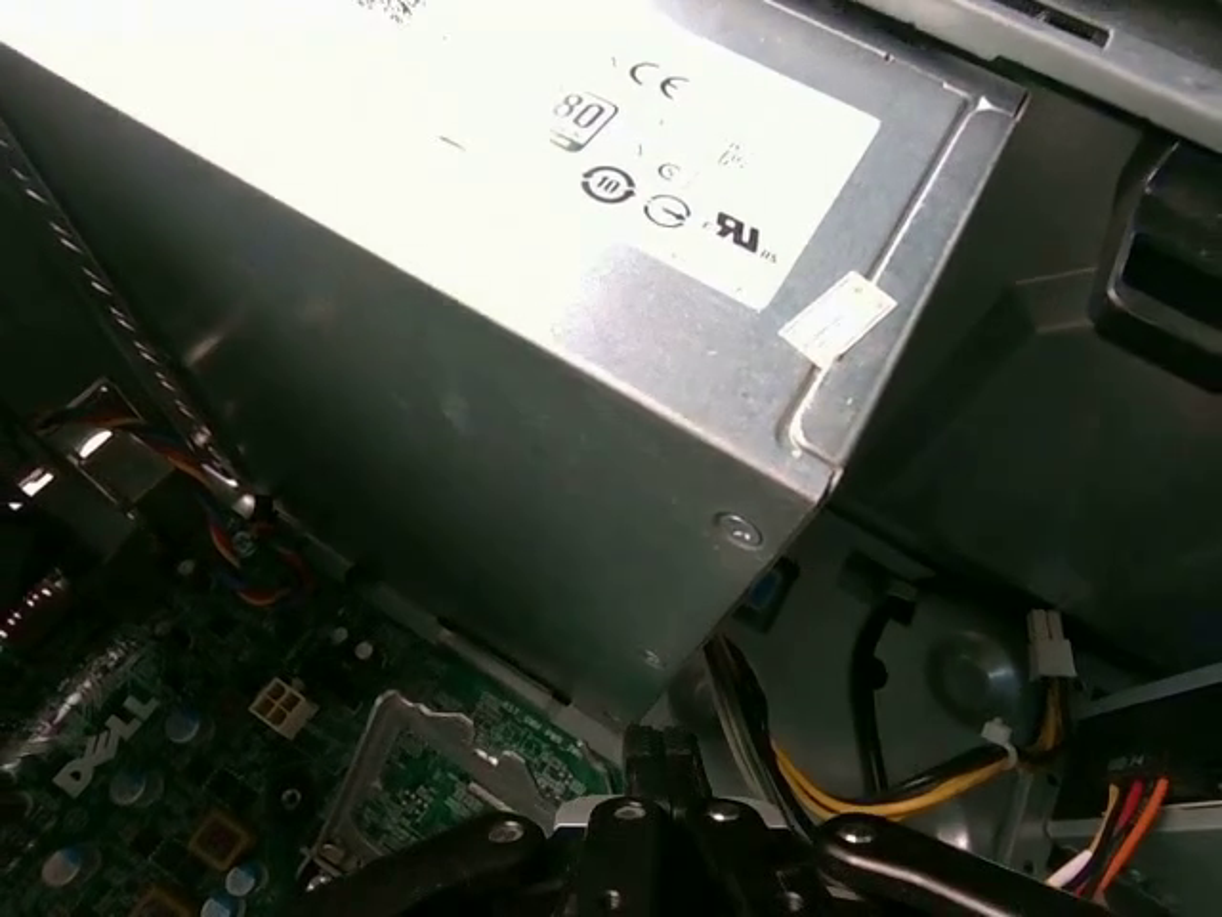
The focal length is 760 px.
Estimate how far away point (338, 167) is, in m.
0.093
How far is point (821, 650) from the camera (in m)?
0.228
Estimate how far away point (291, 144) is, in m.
0.094
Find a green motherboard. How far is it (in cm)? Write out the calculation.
Location: (176, 763)
Endpoints: (306, 598), (306, 874)
Size in the image = 874 - 598 = 276 px
Actual size ≈ 6.9 cm
Depth = focal length × actual size / size in the image = 760 × 6.9 / 276 = 19.0 cm
